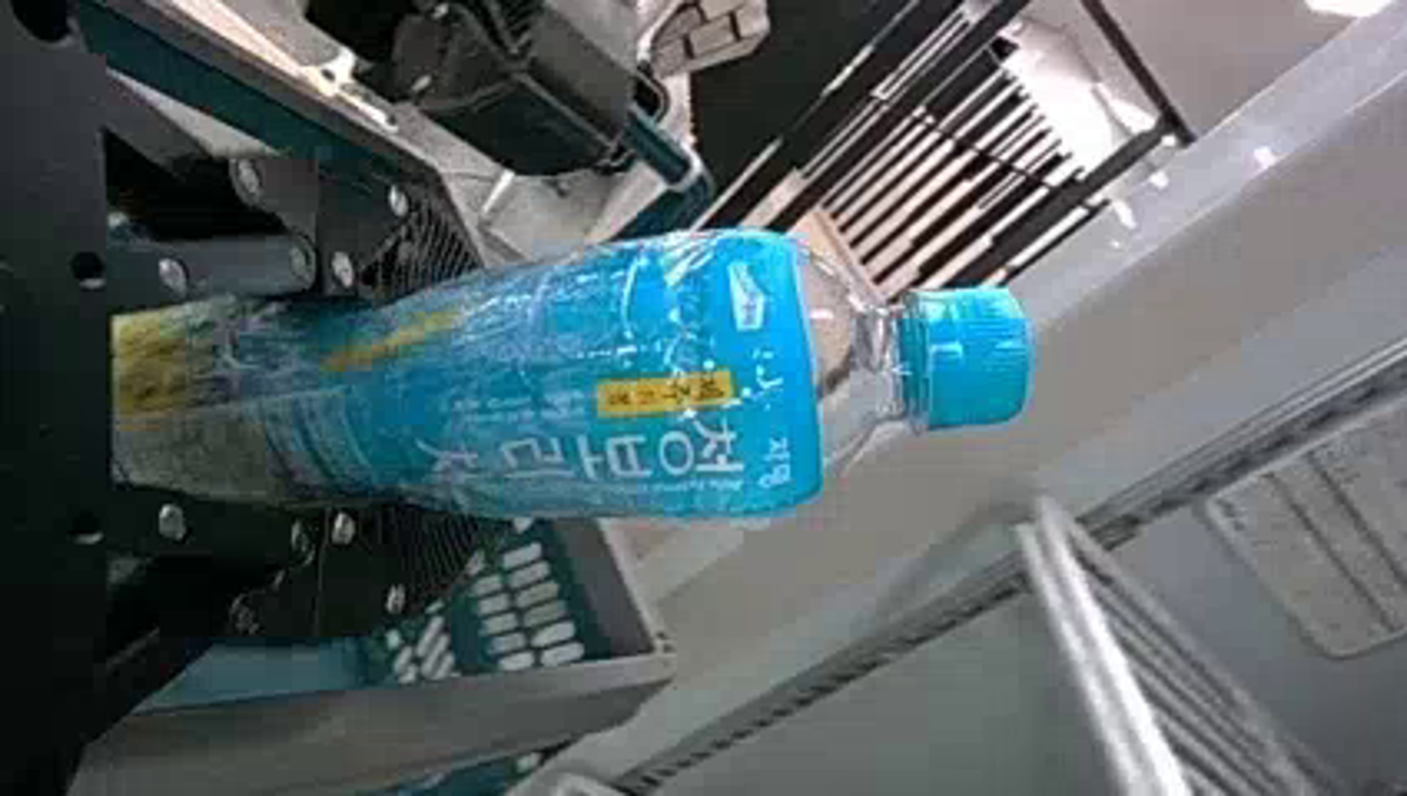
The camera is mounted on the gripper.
### With the camera looking straight north, which compass direction, east or west, leads from the small blue cap at (963, 330) toward the bottle at (652, 376)?
west

### Placing a thin print of this photo face up on a lightbox and looking down, which side would the small blue cap at (963, 330) appear on: left or right?
right

